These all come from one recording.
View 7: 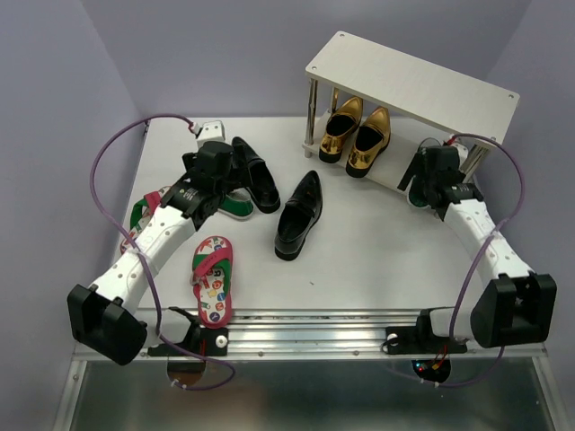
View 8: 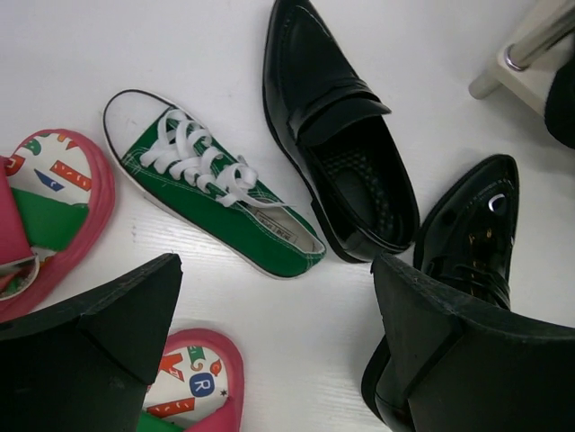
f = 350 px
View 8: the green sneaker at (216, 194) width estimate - 79 millimeters
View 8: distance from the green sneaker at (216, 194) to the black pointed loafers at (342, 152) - 137 millimeters
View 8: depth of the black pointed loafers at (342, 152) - 364 millimeters
